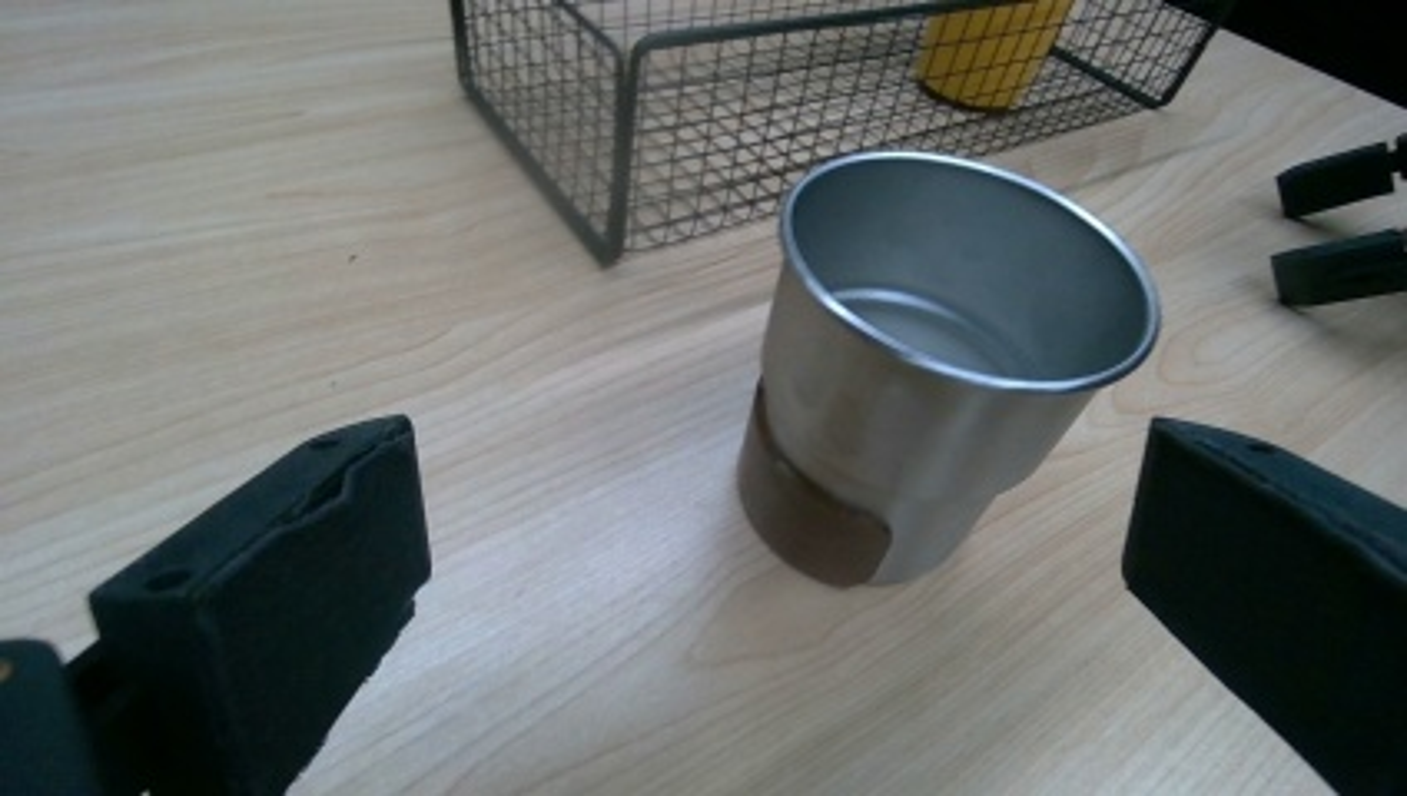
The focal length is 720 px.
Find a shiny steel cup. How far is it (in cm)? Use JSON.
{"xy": [963, 303], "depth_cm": 19.7}
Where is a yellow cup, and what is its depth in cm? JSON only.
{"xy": [973, 41], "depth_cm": 33.6}
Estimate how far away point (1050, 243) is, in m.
0.17
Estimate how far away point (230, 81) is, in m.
0.31
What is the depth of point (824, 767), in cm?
16.0
